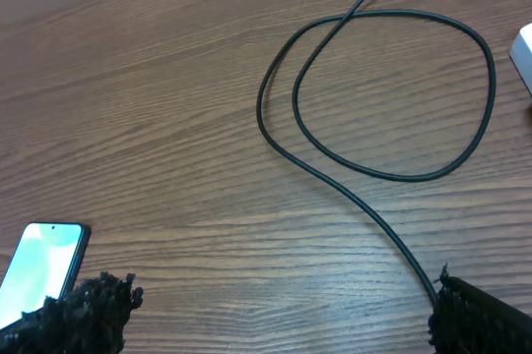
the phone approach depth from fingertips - 15.0 cm
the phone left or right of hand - left
